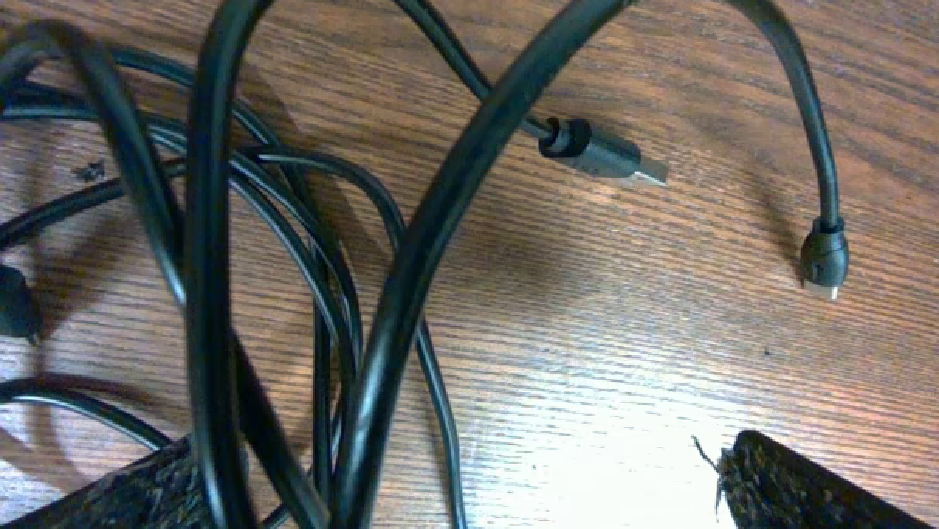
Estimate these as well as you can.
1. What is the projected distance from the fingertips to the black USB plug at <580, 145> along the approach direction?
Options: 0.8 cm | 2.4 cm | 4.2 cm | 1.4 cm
4.2 cm
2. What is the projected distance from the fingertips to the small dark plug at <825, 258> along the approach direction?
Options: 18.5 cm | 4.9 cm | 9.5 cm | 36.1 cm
4.9 cm
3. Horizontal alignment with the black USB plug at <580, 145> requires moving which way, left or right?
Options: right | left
right
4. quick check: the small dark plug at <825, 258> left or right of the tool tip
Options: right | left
right
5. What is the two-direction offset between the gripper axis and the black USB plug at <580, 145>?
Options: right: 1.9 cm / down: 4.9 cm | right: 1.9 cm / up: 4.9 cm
right: 1.9 cm / up: 4.9 cm
